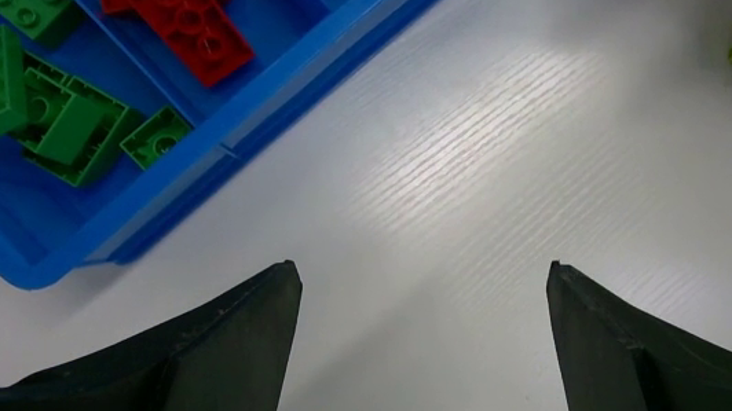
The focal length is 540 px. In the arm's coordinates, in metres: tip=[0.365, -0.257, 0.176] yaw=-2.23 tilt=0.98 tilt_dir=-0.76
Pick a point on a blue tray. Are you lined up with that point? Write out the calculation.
Blue tray: at (310, 41)
Going straight down, the gripper lands at: (392, 270)
Offset right in the picture ≈ -0.038 m
Offset up in the picture ≈ 0.097 m
Picture right, in the arm's axes = (cos(yaw), sin(yaw)) = (cos(-2.23), sin(-2.23)) = (-0.612, -0.790)
Picture up, in the arm's axes = (-sin(yaw), cos(yaw)) = (0.790, -0.612)
Move = offset right × picture right + offset up × picture up = -0.038 × (-0.612, -0.790) + 0.097 × (0.790, -0.612) = (0.100, -0.029) m
New position = tip + move = (0.365, -0.257) + (0.100, -0.029) = (0.465, -0.286) m
Length of the move = √(0.100² + (-0.029)²) = 0.104 m
Lined up (within 0.02 m)? 0.104 ≥ 0.02, so no
